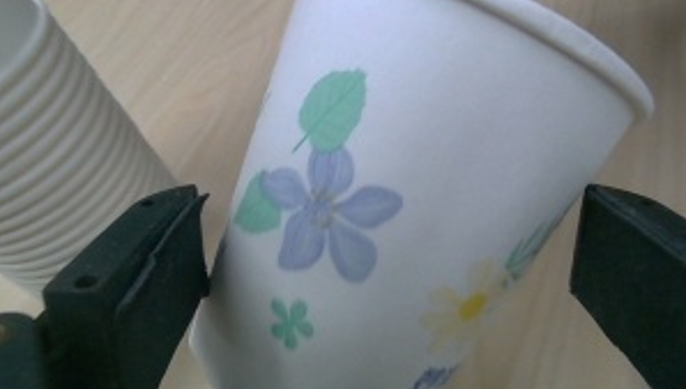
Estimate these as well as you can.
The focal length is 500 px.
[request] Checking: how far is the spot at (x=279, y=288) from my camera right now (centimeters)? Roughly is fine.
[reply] About 8 cm.
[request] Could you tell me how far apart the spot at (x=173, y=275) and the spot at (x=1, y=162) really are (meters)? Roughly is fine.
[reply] About 0.10 m.
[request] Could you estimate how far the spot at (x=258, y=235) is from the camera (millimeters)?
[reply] About 79 mm.
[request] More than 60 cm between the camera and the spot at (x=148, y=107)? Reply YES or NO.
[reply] NO.
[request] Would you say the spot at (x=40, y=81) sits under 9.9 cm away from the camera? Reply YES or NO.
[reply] NO.
